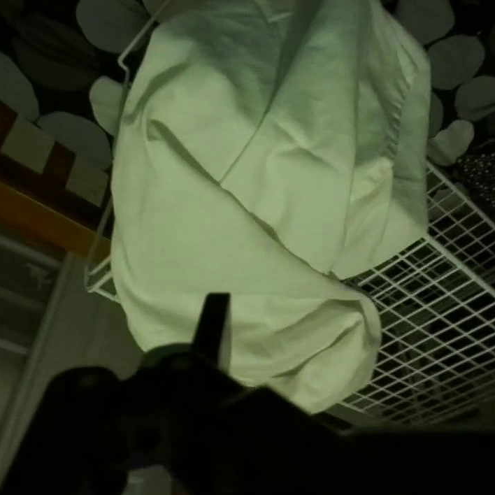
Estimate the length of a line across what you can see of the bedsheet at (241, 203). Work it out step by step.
True span ≈ 25.3 cm
Opposite edges: (112, 200), (426, 208)
Apparent span = √((426 − 112)² + (208 − 200)²) = 314 px
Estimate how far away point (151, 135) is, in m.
0.33
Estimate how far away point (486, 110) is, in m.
0.74
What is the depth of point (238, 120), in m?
0.34
